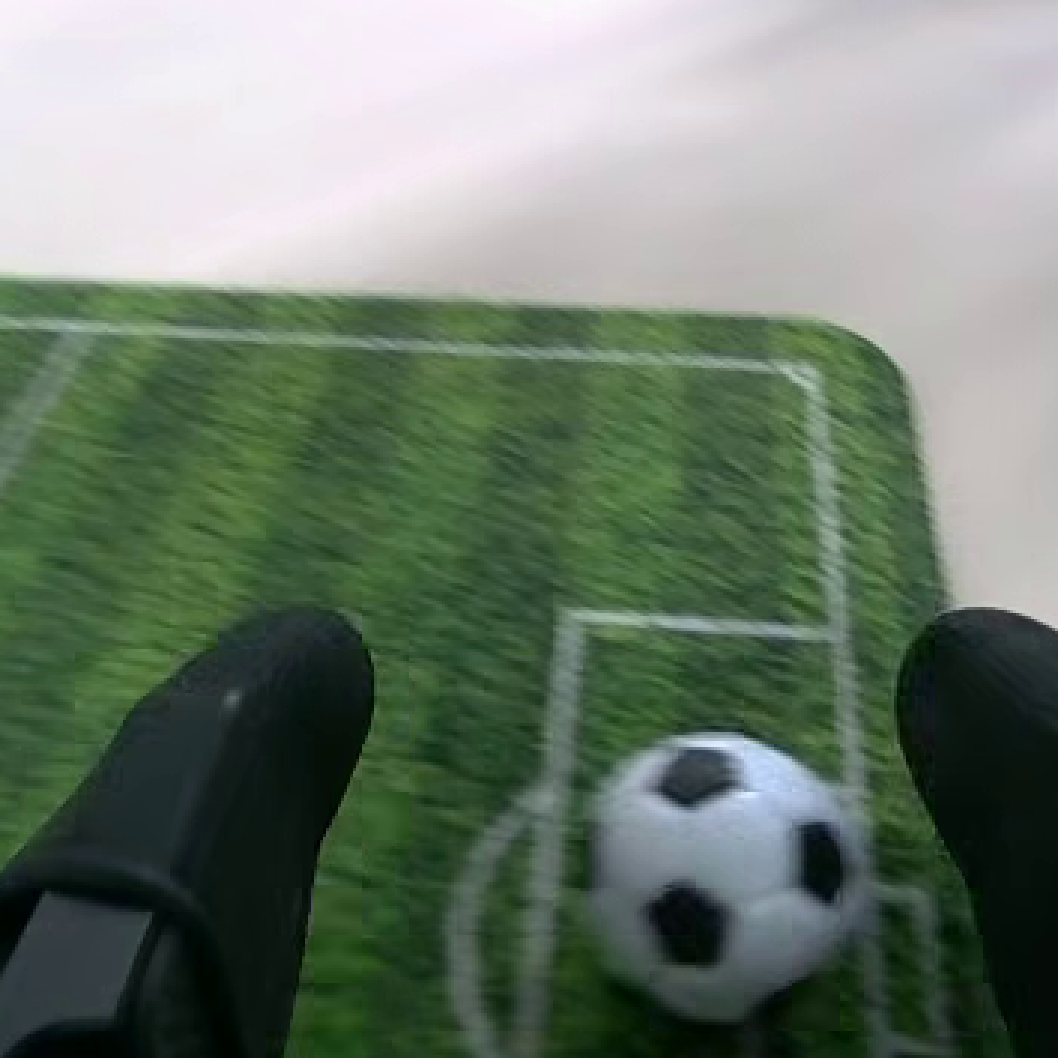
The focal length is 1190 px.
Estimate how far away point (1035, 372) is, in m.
0.176
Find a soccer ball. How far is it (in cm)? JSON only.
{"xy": [727, 886], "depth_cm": 9.7}
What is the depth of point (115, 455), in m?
0.158
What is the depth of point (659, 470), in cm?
15.8
